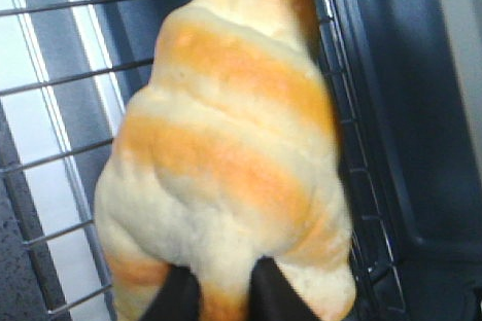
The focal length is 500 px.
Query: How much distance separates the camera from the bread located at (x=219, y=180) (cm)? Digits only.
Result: 10.6
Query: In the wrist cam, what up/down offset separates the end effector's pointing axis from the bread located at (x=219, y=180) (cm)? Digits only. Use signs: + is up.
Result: 3.0
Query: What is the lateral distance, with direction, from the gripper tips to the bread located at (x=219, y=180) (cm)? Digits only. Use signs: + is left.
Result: 0.2
